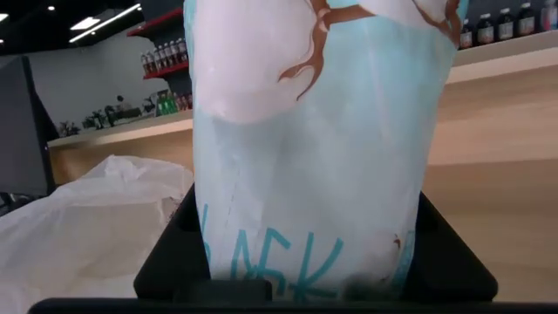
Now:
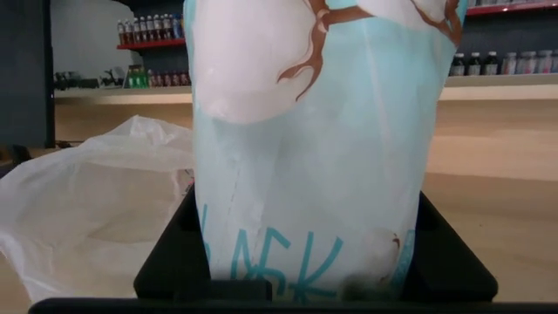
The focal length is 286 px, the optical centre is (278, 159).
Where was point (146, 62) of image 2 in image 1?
[171, 86]
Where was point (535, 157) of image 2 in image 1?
[532, 134]
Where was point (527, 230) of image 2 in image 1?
[506, 228]
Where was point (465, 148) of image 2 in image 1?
[448, 136]
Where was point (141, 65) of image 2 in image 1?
[168, 90]
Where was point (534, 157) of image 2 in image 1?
[530, 135]
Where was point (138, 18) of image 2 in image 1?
[157, 48]
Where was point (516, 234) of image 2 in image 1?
[492, 234]
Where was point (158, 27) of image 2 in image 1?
[175, 52]
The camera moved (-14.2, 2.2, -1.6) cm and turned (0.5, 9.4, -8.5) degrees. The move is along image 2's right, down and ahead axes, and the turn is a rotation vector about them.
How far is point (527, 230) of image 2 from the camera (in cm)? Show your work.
Same point in image 1: (506, 228)
Lens distortion: small
Without the rotation = (506, 228) rotated by (-0.5, -9.4, 8.5) degrees = (427, 250)
Shift in x = 427 - 527 = -100 px
Pixels from centre = 427 - 278 = 149 px
Depth = (focal length * move right - pixels from centre * move ahead) / shift = (286 * (-14.2) - 149 * (-1.6)) / (-100) = (-4061.2 - (-238.4)) / (-100) = -3822.8 / (-100) = 38.2 cm
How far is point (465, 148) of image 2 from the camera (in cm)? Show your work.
Same point in image 1: (448, 136)
Lens distortion: small
Without the rotation = (448, 136) rotated by (-0.5, -9.4, 8.5) degrees = (391, 160)
Shift in x = 391 - 465 = -74 px
Pixels from centre = 391 - 278 = 113 px
Depth = (focal length * move right - pixels from centre * move ahead) / shift = (286 * (-14.2) - 113 * (-1.6)) / (-74) = (-4061.2 - (-180.8)) / (-74) = -3880.4 / (-74) = 52.4 cm
